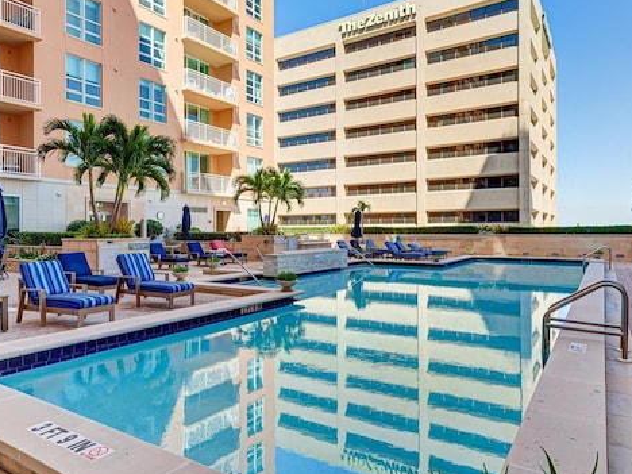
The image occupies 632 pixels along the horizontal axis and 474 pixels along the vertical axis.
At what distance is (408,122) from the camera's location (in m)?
36.3

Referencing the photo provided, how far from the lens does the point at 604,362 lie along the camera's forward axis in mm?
5015

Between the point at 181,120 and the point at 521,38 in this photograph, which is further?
the point at 521,38

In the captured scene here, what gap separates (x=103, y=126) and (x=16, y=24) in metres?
6.00

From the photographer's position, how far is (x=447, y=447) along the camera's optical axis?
4.00 m

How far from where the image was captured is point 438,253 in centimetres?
2133

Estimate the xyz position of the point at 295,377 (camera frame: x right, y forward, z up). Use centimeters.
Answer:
(-26, 564, -169)

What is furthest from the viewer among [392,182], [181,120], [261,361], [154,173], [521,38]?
[392,182]

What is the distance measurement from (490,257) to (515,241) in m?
2.11

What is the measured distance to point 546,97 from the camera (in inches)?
1588

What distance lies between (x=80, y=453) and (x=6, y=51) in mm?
19131

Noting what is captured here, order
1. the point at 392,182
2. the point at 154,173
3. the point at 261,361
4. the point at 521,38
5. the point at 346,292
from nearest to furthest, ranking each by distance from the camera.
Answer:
the point at 261,361
the point at 346,292
the point at 154,173
the point at 521,38
the point at 392,182

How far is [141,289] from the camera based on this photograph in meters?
8.56

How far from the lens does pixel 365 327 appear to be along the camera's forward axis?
27.4 ft

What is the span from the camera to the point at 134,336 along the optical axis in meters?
6.59

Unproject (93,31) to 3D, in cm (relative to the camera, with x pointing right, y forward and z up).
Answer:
(-944, 1868, 872)

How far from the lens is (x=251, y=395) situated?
16.5 ft

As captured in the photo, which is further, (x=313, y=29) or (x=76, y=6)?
(x=313, y=29)

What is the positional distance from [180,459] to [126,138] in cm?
1350

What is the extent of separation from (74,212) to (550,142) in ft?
134

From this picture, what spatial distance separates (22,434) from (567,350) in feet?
17.6

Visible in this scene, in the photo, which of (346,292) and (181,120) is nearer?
(346,292)

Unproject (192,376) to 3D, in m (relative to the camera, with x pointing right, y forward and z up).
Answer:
(-1.49, 5.53, -1.67)
